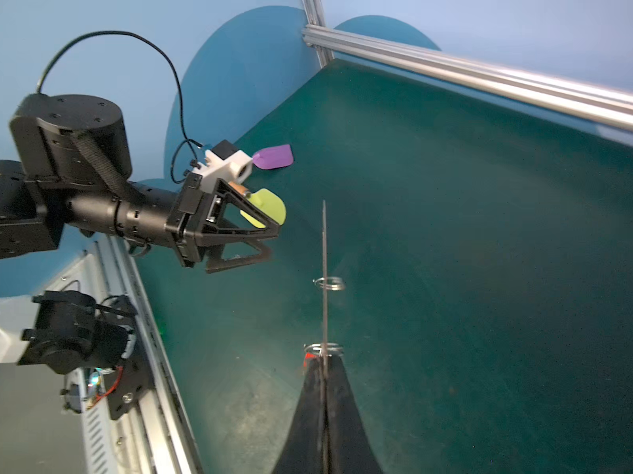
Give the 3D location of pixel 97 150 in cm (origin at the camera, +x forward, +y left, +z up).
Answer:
(21.9, 18.0, 6.7)

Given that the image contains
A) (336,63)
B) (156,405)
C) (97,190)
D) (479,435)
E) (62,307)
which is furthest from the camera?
(336,63)

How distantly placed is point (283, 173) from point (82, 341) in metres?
0.42

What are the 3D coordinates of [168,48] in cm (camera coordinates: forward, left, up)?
(54.7, 31.3, 37.6)

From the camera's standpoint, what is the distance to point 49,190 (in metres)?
0.24

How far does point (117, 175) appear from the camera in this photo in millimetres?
240

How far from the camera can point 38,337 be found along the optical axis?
0.34 m

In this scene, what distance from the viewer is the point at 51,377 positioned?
19.90 inches

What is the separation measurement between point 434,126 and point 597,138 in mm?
247

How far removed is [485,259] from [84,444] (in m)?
0.64

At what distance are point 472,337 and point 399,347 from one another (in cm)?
8.9

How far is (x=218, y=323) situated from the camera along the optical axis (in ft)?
1.49

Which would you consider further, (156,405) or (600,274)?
(156,405)

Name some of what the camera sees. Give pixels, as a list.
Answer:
- yellow-green shovel (268,207)
- keyring (334,288)

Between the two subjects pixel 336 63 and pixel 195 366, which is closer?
pixel 195 366

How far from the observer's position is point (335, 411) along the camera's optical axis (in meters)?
0.07

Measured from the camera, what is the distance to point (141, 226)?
26.1cm

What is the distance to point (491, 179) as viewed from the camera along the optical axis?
0.43 metres
